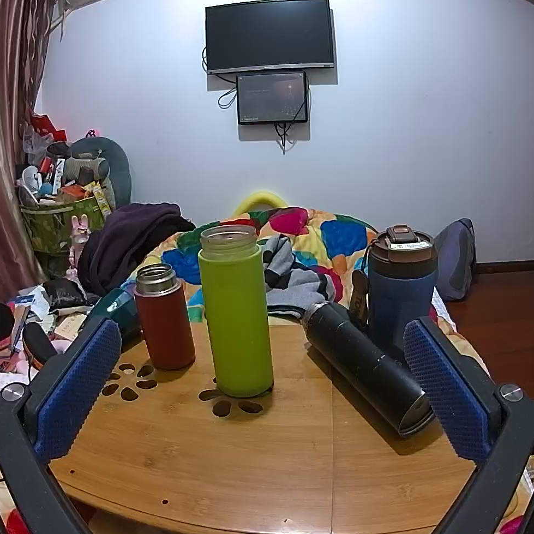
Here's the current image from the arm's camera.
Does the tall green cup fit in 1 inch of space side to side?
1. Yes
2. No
2
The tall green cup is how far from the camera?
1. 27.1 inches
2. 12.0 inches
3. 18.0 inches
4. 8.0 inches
2
